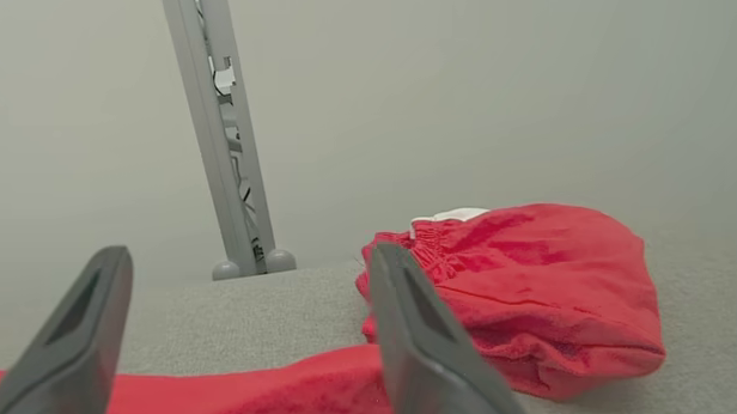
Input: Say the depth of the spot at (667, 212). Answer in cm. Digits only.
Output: 82
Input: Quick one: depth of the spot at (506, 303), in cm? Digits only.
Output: 32
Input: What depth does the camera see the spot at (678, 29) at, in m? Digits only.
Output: 0.73
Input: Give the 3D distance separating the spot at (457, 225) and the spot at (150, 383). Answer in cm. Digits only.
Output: 23
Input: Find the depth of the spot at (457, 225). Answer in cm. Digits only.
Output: 43
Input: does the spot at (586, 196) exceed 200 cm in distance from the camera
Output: nope
